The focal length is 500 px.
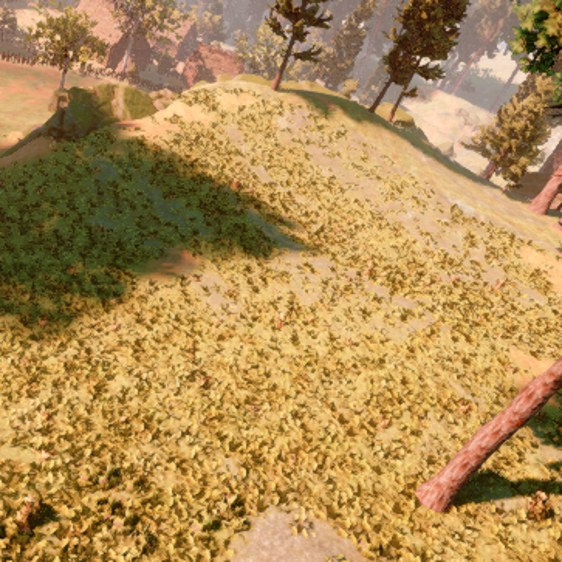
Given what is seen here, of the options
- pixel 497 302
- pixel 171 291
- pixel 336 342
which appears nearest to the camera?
pixel 336 342

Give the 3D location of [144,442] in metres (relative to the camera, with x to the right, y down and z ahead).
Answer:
(-4.20, 4.84, 15.13)

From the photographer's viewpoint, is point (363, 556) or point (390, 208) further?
point (390, 208)

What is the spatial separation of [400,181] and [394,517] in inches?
1057

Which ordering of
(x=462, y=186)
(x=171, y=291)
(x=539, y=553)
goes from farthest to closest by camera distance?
(x=462, y=186)
(x=171, y=291)
(x=539, y=553)

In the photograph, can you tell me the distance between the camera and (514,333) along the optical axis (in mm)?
24277

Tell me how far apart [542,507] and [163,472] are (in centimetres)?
1064

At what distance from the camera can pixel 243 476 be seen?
14.6 m

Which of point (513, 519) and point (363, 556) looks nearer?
point (363, 556)

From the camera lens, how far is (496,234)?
35385 mm

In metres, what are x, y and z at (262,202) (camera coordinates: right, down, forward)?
(-1.23, -4.89, 29.87)

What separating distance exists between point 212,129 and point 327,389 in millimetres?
21943

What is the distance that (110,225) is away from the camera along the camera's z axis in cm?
2384

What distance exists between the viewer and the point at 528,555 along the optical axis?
48.0ft

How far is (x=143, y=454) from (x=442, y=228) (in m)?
25.7

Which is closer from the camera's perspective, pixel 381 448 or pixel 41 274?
pixel 381 448

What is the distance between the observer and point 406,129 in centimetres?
5106

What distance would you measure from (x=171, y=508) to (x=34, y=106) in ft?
158

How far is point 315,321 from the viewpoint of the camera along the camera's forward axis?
68.1 ft

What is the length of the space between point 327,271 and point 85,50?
38618 mm

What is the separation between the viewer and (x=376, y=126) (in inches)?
1603

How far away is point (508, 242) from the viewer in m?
35.1

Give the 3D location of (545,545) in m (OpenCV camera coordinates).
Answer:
(7.02, 7.05, 14.89)
